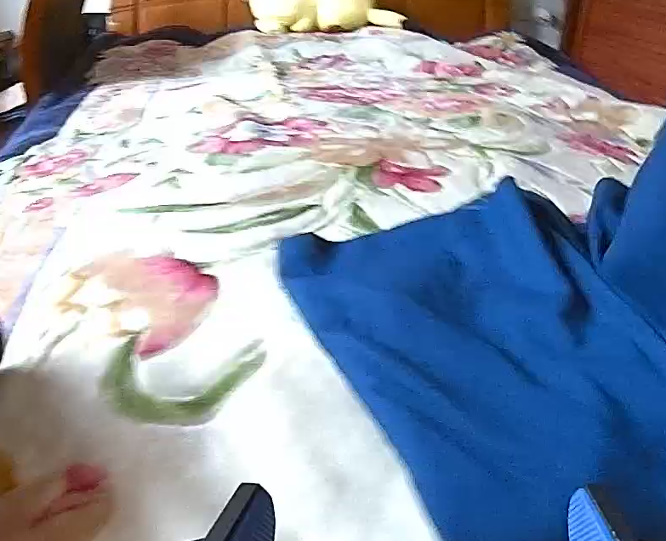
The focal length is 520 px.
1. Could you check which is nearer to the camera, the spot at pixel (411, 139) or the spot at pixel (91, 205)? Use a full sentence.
Comparing the spot at pixel (411, 139) with the spot at pixel (91, 205), the nearer to the camera is the spot at pixel (91, 205).
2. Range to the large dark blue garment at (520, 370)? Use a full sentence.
The range from the camera to the large dark blue garment at (520, 370) is 25.8 cm.
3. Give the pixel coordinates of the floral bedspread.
(196, 200)
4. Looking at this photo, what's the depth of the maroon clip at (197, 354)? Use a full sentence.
No maroon clip in view, so I can't say.
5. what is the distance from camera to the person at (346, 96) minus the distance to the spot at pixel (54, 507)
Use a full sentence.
I can't tell, because I don't see any person.
